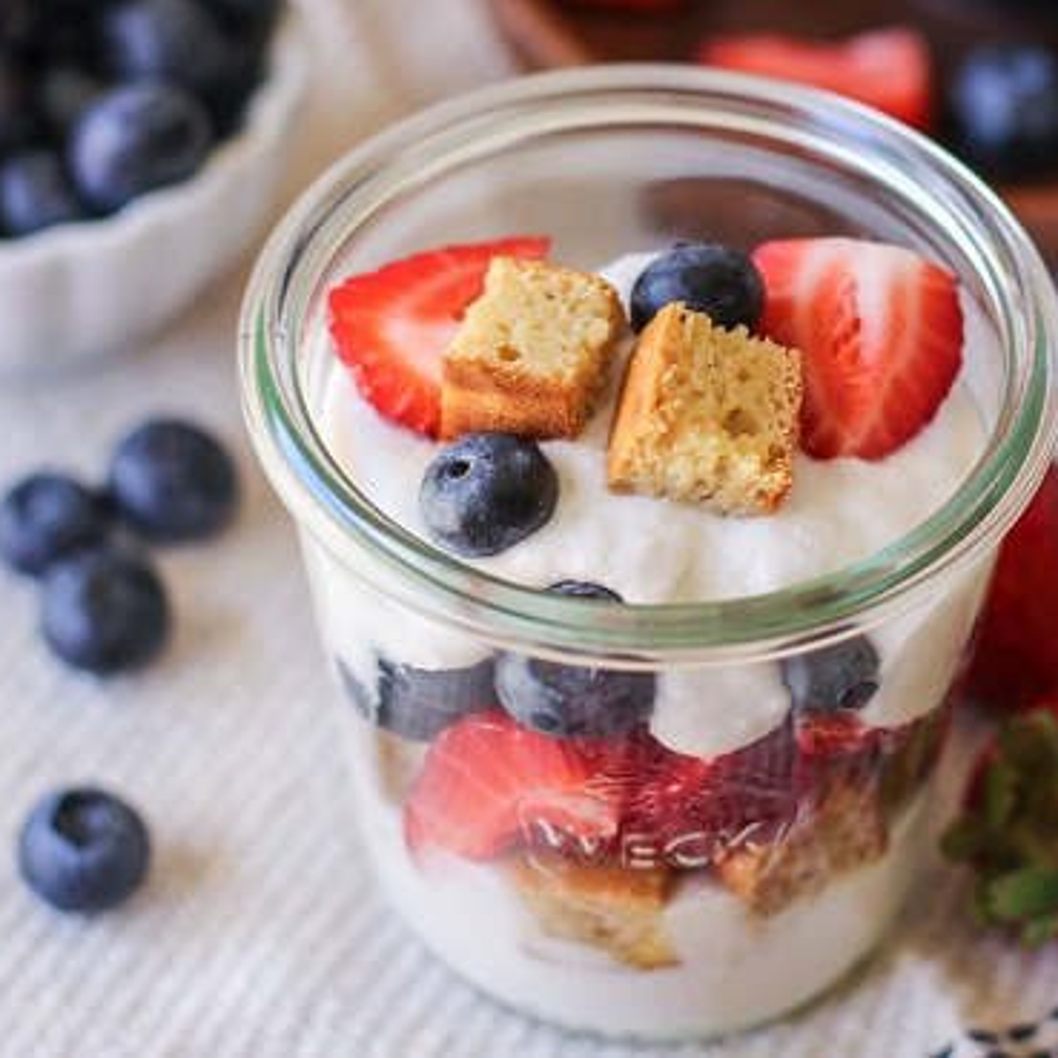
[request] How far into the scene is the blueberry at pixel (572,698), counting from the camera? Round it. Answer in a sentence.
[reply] Seen from the camera, the blueberry at pixel (572,698) lies at a depth of 38 cm.
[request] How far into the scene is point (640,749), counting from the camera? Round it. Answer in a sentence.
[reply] Seen from the camera, point (640,749) lies at a depth of 38 cm.
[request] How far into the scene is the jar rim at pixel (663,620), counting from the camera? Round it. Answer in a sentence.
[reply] Seen from the camera, the jar rim at pixel (663,620) lies at a depth of 37 cm.
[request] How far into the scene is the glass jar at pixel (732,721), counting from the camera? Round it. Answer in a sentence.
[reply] Seen from the camera, the glass jar at pixel (732,721) lies at a depth of 38 cm.
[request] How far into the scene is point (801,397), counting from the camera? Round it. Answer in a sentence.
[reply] Seen from the camera, point (801,397) lies at a depth of 39 cm.
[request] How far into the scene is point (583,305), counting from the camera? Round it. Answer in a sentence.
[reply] Seen from the camera, point (583,305) lies at a depth of 39 cm.
